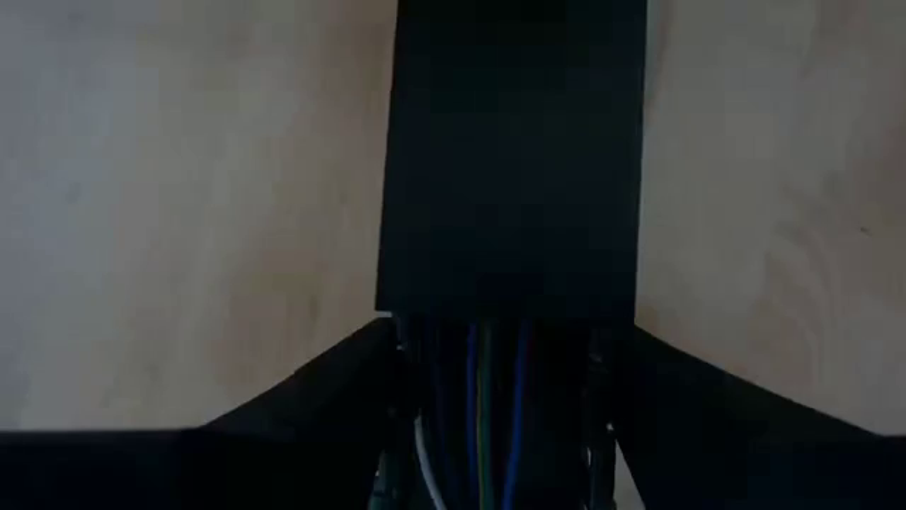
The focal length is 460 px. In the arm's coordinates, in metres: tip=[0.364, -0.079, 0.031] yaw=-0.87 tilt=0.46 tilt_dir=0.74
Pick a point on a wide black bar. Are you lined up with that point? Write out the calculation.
Wide black bar: pixel (511, 225)
Where the gripper would land: (499, 339)
Gap right in the picture ≈ 0.002 m
Gap up in the picture ≈ 0.024 m
Picture right, in the arm's axes = (cos(yaw), sin(yaw)) = (cos(-0.87), sin(-0.87)) = (0.645, -0.764)
Picture up, in the arm's axes = (-sin(yaw), cos(yaw)) = (0.764, 0.645)
Move = gap right · picture right + gap up · picture up = 0.002 · (0.645, -0.764) + 0.024 · (0.764, 0.645) = (0.020, 0.014) m
New position = tip + move = (0.364, -0.079) + (0.020, 0.014) = (0.384, -0.065) m
Length of the move = √(0.020² + 0.014²) = 0.024 m
Lined up (within 0.02 m)? 0.024 ≥ 0.02, so no
